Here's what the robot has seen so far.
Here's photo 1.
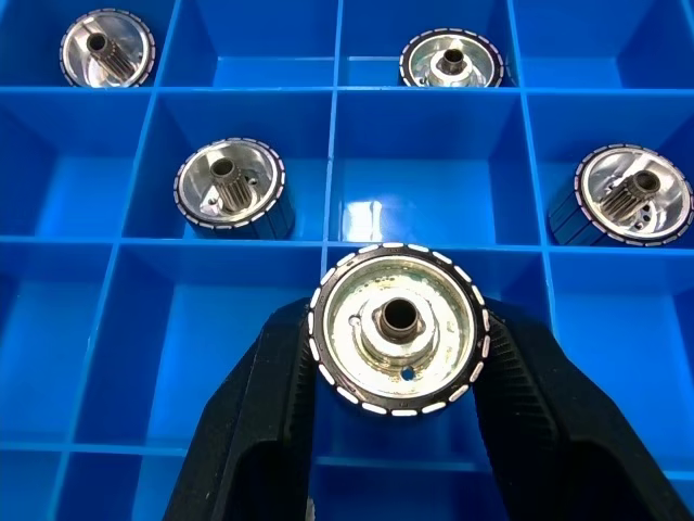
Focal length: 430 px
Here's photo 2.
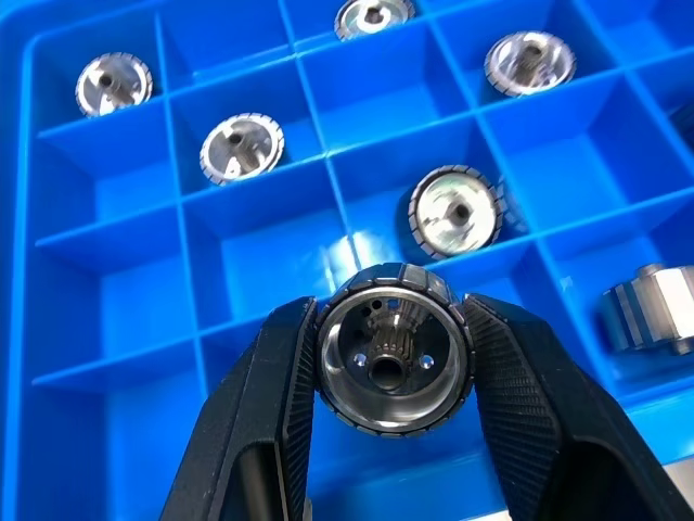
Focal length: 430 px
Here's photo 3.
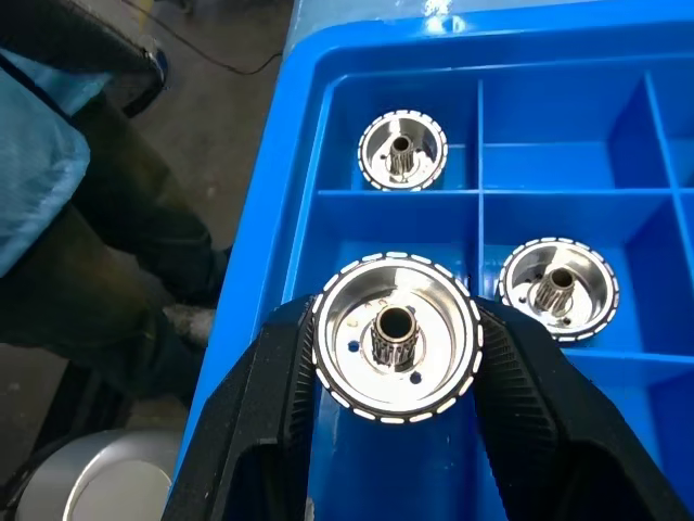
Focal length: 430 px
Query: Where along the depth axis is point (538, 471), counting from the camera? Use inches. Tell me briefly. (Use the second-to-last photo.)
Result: Estimated at 2.5 inches.
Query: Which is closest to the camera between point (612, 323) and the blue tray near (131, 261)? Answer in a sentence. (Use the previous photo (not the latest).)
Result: The closer one is point (612, 323).
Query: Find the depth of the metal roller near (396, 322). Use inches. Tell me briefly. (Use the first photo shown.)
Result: Roughly 3.4 inches from the viewpoint.
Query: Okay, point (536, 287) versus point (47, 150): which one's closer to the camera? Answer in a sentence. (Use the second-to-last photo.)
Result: I'd say point (536, 287).
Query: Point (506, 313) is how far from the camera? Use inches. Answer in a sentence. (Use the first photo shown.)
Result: It's about 3.3 inches away.
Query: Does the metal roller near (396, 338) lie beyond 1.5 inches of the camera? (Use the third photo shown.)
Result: Yes
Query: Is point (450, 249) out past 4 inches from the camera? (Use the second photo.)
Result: Yes
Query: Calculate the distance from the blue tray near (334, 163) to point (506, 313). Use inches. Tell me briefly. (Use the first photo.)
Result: Straight line: 2.9 inches.
